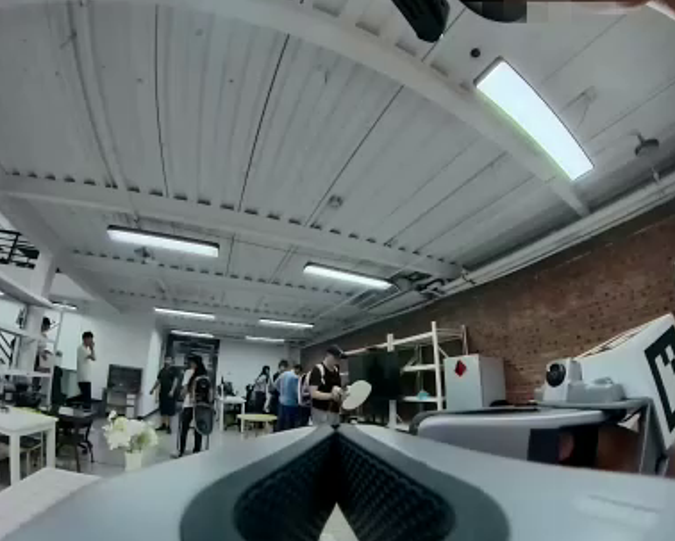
[request] Which of these two is further from the camera: the spot at x=415, y=243, the spot at x=413, y=213?
[reply] The spot at x=415, y=243.
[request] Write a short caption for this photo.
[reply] People standing around a room with a brick wall
[request] Estimate depth: the spot at x=259, y=318. Roughly is fine.
[reply] 18 feet.
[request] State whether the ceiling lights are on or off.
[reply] on
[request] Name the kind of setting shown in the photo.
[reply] an indoor workshop or lab space
[request] Is the distance from the camera to the flowers at x=133, y=432 smaller than the distance from the camera to the spot at x=491, y=233?
[reply] Yes.
